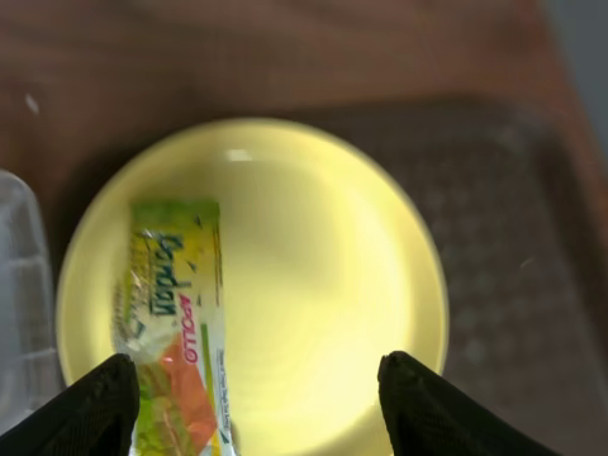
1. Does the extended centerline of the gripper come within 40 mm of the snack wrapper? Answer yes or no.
no
